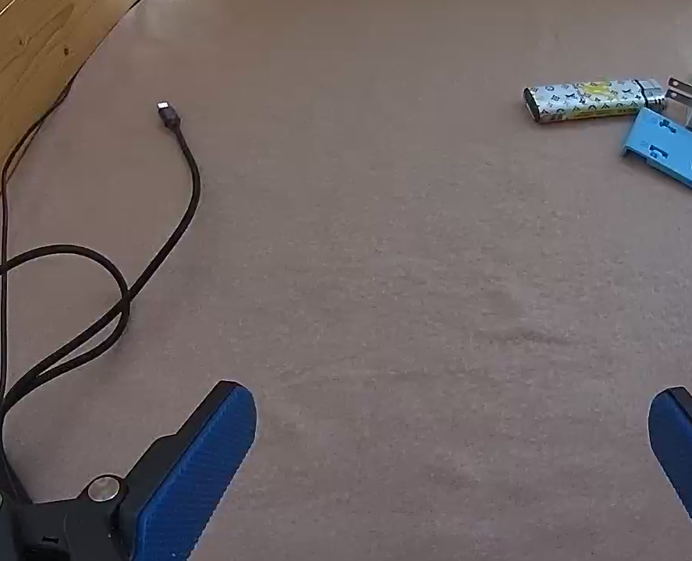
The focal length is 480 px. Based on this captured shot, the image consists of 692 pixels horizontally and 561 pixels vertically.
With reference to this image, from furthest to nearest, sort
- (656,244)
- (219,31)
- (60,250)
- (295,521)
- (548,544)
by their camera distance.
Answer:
(219,31) → (60,250) → (656,244) → (295,521) → (548,544)

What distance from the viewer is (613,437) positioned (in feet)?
0.472

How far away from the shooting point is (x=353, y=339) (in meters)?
0.182

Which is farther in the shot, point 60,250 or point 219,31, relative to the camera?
point 219,31

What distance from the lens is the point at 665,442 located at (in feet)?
0.287

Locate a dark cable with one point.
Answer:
(186,216)

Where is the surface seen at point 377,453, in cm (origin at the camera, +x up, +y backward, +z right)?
(-6.0, -16.0, 0.9)

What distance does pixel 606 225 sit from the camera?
0.606 ft

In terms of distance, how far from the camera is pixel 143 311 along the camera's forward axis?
0.676 feet

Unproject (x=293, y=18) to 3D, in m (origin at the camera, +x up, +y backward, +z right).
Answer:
(0.184, -0.306, -0.045)

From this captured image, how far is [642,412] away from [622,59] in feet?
0.717

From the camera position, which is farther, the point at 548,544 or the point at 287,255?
the point at 287,255

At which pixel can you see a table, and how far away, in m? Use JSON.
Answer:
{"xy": [452, 197], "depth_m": 0.206}

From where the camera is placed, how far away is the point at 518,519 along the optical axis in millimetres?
139

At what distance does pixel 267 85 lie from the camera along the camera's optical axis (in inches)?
10.57

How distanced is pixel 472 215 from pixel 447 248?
2.0 centimetres

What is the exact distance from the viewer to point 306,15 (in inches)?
12.02

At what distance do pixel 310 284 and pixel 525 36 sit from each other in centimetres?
20.8

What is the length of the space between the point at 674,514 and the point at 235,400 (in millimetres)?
148
